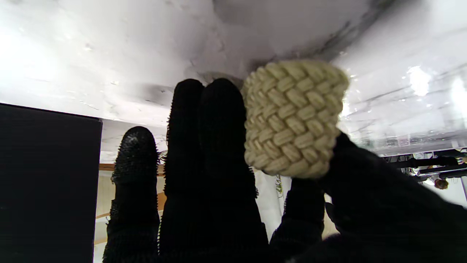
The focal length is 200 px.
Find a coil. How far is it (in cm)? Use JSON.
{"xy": [293, 117], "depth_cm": 6.8}
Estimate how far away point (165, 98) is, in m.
0.126
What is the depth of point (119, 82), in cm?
10.3
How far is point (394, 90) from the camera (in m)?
0.137
